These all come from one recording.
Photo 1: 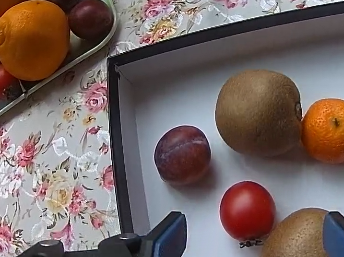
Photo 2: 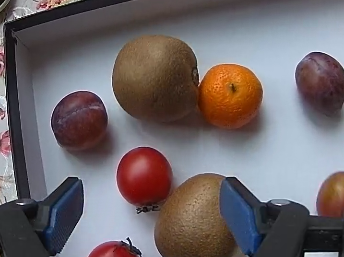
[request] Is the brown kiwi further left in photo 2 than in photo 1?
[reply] yes
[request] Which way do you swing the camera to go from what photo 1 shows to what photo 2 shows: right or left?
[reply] right
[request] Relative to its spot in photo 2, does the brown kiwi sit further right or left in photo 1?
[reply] right
